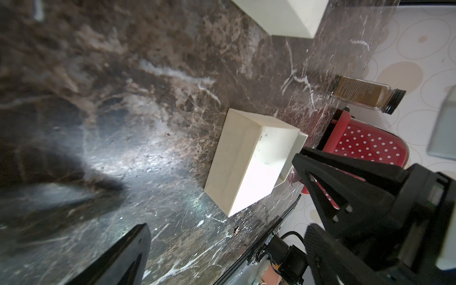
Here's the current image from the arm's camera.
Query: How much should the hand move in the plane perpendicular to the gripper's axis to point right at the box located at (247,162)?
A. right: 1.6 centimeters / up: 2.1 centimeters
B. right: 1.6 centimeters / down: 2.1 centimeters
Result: A. right: 1.6 centimeters / up: 2.1 centimeters
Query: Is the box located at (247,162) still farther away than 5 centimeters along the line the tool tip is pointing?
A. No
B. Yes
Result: A. No
